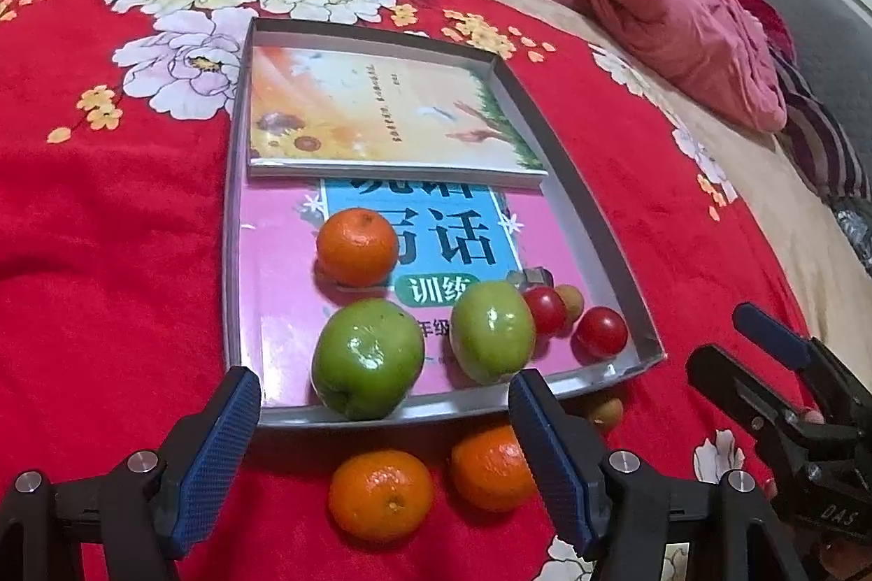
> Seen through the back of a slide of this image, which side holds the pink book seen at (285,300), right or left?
right
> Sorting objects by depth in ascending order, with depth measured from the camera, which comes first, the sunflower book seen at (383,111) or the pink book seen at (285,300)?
the pink book
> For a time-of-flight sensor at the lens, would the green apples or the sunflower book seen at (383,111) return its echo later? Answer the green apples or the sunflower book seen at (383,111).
the sunflower book
